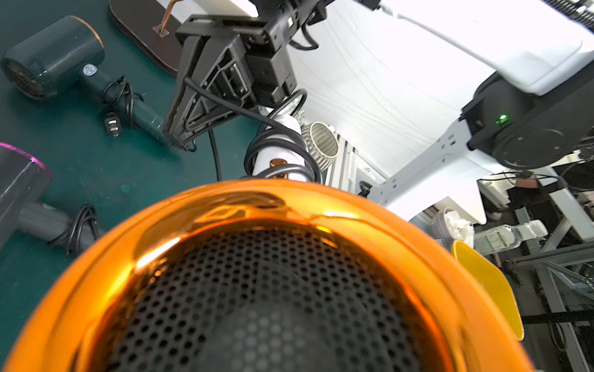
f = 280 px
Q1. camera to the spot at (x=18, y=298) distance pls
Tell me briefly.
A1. The range from the camera to the spot at (x=18, y=298) is 28.2 cm.

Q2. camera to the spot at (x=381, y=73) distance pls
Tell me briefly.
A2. The range from the camera to the spot at (x=381, y=73) is 65.1 cm.

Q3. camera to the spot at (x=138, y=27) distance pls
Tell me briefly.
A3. The range from the camera to the spot at (x=138, y=27) is 48.4 cm.

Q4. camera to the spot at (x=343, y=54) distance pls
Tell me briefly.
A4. The range from the camera to the spot at (x=343, y=54) is 63.2 cm.

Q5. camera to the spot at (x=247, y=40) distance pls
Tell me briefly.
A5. The range from the camera to the spot at (x=247, y=40) is 18.5 cm.

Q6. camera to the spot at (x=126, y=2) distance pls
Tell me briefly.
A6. The range from the camera to the spot at (x=126, y=2) is 48.8 cm.

